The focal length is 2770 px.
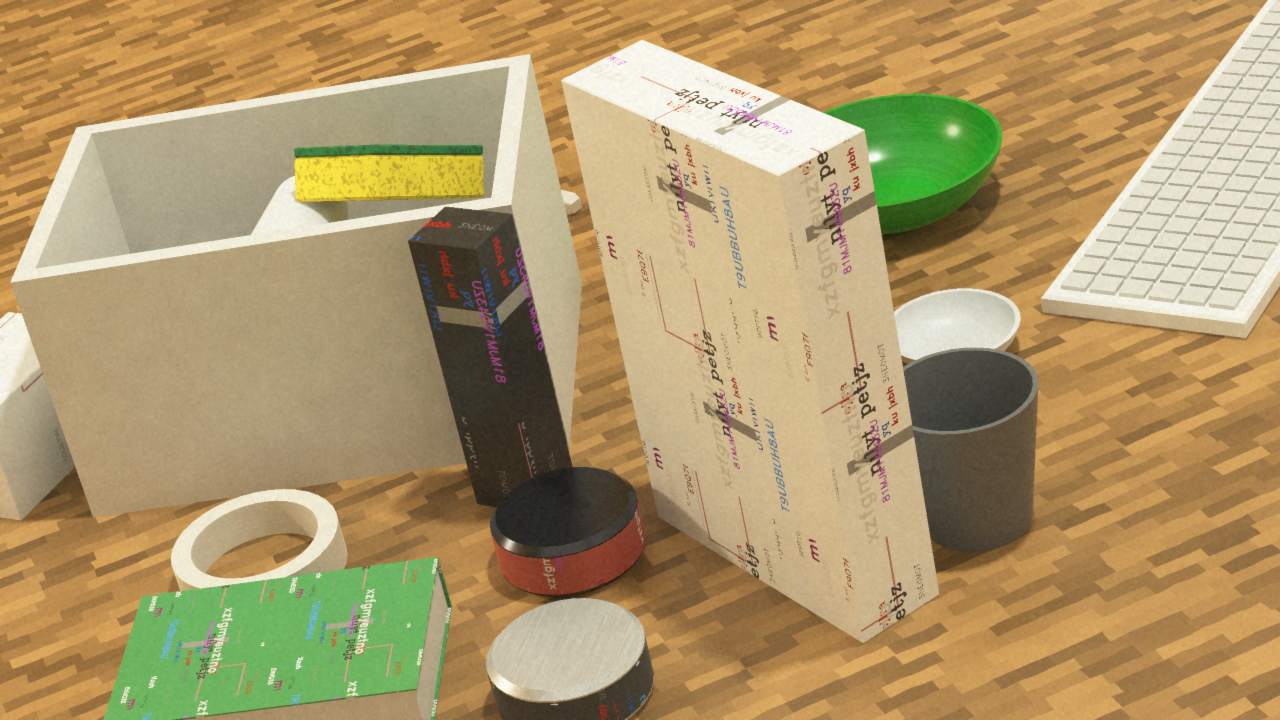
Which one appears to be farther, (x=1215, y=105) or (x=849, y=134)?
(x=1215, y=105)

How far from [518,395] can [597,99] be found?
0.223 m

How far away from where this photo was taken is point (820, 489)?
142.1 centimetres

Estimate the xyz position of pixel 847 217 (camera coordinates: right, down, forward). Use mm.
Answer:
(101, -70, 1351)

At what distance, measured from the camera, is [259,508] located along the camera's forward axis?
1.645 m

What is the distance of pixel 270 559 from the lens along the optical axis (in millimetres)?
1633

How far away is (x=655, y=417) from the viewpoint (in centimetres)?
153.9

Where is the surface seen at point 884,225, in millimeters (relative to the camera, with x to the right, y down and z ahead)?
(158, -87, 1785)

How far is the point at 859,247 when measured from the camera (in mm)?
1362

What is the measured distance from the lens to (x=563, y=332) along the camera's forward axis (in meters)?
1.723

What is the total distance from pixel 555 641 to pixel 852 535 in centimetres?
16.6

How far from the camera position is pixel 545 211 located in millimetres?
1723

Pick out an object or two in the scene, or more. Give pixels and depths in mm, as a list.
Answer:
- sponge (388, 172): 1647 mm

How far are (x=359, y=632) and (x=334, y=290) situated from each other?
229 millimetres

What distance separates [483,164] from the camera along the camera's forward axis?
70.33 inches

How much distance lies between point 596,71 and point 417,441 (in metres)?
0.322

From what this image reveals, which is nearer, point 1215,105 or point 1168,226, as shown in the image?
point 1168,226

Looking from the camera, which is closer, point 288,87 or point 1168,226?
point 1168,226
